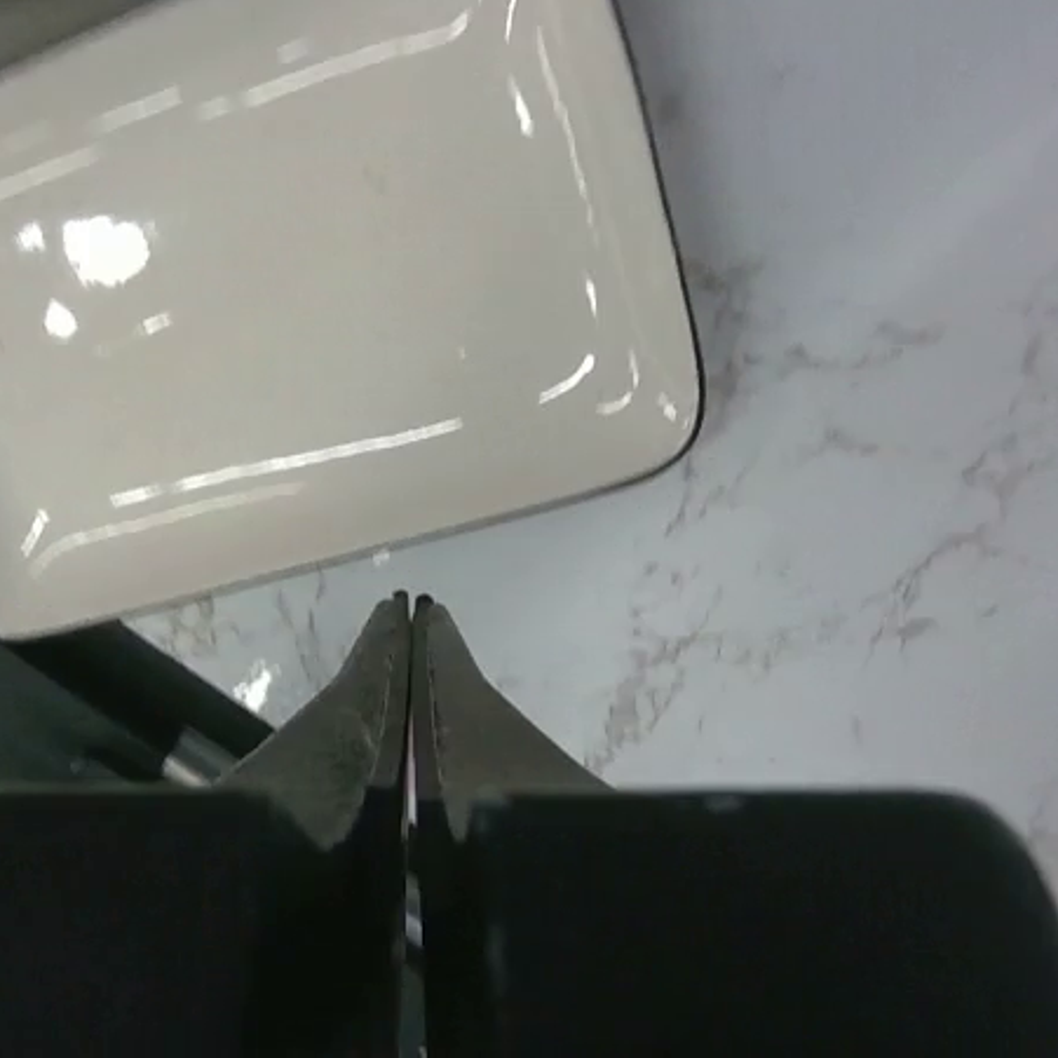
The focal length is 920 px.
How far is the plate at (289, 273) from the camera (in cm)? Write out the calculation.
Real size ≈ 16.9 cm
Edges: (152, 7), (308, 565)
Size in pixels = √((308 - 152)² + (565 - 7)²) = 579 px
Depth = focal length · real size / size in pixels = 920 · 16.9 / 579 = 26.9 cm
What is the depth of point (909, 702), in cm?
29.5
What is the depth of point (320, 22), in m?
0.235
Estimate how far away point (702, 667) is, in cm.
30.1
